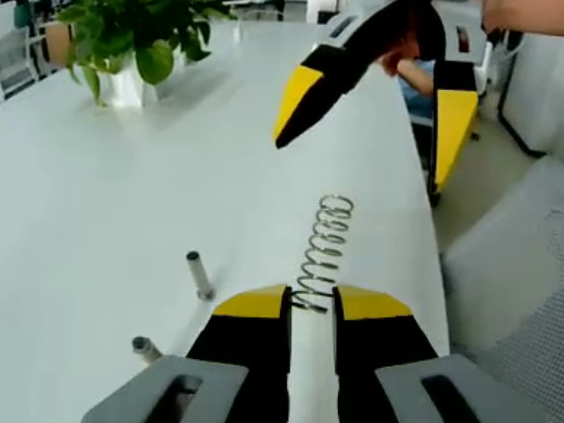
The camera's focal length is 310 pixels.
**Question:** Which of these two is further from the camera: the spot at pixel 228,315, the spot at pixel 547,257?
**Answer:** the spot at pixel 547,257

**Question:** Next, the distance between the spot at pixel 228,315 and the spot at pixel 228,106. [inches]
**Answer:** about 22 in

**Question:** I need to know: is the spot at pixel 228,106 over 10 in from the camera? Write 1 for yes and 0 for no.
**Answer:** 1

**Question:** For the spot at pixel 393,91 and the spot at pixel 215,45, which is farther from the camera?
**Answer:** the spot at pixel 215,45

